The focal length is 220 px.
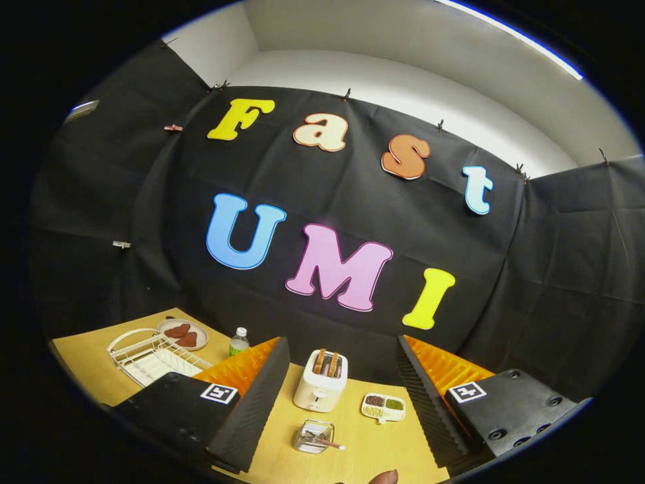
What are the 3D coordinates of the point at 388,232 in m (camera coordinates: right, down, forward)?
(0.258, -0.042, 0.835)

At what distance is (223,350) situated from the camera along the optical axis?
0.68 meters

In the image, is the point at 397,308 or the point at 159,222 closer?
the point at 397,308

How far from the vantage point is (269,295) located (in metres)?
0.83

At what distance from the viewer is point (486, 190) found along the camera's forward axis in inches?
32.13

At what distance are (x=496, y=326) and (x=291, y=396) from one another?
3.055ft

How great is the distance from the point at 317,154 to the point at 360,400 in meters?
1.11

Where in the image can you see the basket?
[314,435]

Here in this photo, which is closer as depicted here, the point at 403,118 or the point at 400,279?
the point at 400,279

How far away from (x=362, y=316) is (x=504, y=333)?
0.68 metres

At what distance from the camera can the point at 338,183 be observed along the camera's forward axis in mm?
868

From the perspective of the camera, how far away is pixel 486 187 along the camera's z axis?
32.09 inches

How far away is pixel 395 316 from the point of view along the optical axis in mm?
801

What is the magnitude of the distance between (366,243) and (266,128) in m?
0.79

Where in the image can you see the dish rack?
(155, 357)

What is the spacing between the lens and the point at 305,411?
45.8 centimetres

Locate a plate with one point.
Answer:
[183,333]

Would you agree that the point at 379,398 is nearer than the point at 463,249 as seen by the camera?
Yes

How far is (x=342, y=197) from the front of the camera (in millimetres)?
861

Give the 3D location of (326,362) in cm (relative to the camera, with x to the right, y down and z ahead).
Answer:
(0.1, 41.6, 57.3)
